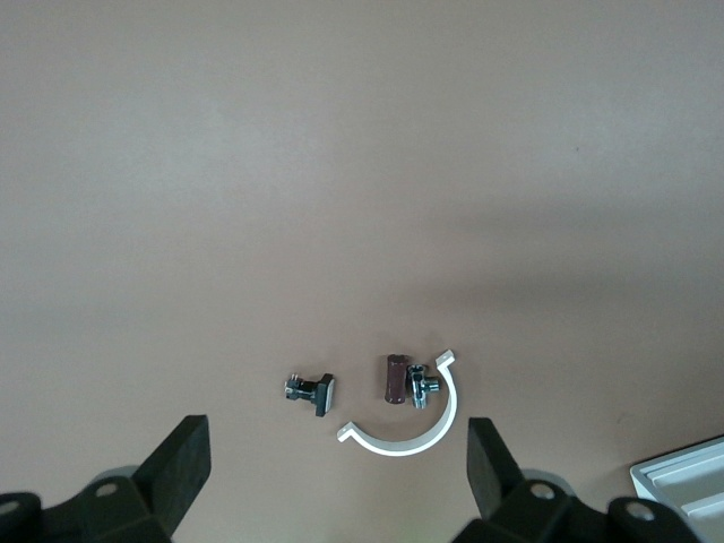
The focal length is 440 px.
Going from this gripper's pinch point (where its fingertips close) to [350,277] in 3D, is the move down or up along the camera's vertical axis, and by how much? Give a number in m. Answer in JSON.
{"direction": "up", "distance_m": 0.060}

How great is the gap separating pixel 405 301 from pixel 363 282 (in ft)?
0.202

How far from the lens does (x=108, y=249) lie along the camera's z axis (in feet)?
1.879

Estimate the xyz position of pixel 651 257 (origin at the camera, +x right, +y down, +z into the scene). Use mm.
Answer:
(376, -25, 572)

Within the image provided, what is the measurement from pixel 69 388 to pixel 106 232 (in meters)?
0.236

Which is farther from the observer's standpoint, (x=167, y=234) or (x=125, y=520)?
(x=167, y=234)

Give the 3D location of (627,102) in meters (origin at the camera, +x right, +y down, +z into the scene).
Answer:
(0.320, -0.213, 0.531)

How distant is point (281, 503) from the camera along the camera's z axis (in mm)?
654

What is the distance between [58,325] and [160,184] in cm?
24.7

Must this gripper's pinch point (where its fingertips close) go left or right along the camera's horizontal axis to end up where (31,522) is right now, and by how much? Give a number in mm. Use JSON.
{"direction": "left", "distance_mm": 63}

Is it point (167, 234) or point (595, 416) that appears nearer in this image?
point (167, 234)

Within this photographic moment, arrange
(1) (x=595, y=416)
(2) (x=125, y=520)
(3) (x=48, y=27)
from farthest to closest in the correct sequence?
(1) (x=595, y=416), (3) (x=48, y=27), (2) (x=125, y=520)

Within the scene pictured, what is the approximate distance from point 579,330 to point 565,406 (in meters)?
0.114

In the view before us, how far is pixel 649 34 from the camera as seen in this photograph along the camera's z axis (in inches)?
20.27

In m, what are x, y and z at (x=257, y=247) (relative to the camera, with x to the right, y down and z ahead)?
(-0.141, -0.038, 0.571)

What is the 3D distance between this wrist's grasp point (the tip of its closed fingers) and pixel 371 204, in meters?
0.424

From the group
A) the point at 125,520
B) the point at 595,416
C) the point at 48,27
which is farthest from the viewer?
the point at 595,416

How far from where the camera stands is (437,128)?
0.539m

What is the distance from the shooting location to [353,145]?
0.543m

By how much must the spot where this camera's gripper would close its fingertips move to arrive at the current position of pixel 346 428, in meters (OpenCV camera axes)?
(-0.016, 0.152, 0.453)

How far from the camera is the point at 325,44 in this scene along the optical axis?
1.700 feet

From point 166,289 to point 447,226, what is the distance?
14.96 inches

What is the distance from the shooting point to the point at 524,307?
587 mm

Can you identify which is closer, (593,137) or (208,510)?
(593,137)

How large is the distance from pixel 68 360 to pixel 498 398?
0.604m

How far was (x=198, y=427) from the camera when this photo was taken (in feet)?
0.465

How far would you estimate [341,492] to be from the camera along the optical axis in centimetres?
64.9
